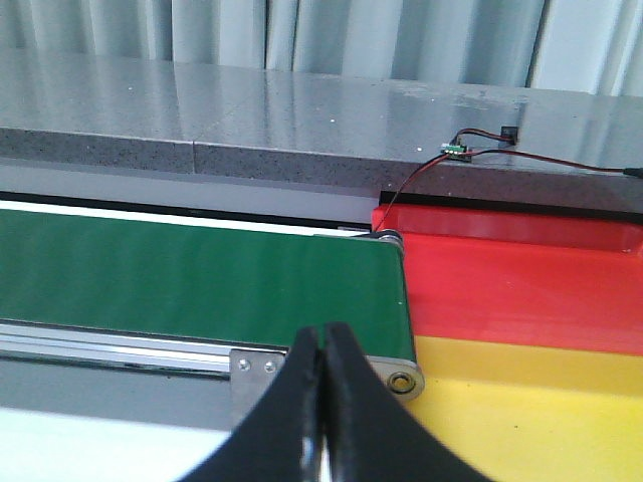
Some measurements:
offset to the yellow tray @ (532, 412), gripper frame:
right 14.6 cm, then down 17.1 cm, then forward 18.5 cm
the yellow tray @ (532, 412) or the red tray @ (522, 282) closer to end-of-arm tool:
yellow tray
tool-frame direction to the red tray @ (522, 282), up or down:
down
